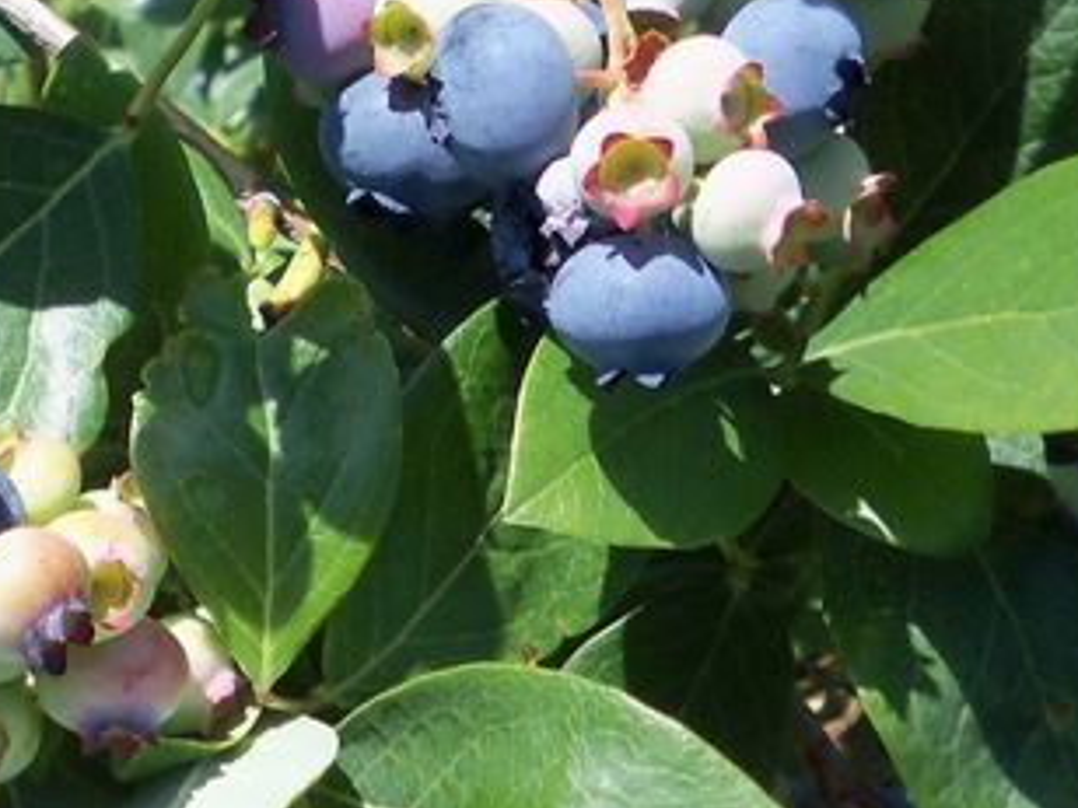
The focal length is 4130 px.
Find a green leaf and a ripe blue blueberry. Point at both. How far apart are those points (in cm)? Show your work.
Green leaf: pixel (533, 767), depth ≈ 36.2 cm
Ripe blue blueberry: pixel (638, 306), depth ≈ 34.7 cm
Difference in the image plane ≈ 4.1 cm
Depth difference = 36.2 − 34.7 = 1.5 cm
Straight-line distance = √(difference in the image plane² + depth difference²) = √(4.1² + 1.5²) = 4.4 cm
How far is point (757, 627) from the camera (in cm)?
40.3
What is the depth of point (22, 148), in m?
0.414
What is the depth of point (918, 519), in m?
0.367
